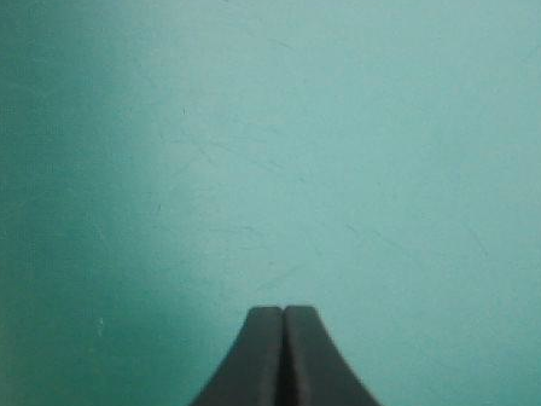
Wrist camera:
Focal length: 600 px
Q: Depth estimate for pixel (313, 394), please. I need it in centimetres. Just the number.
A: 8.4
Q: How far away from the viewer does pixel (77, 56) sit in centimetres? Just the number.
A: 34.3
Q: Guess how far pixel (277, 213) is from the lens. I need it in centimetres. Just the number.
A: 34.6
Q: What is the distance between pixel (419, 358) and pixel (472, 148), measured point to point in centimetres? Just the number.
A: 13.4
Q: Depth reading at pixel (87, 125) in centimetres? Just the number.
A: 33.7
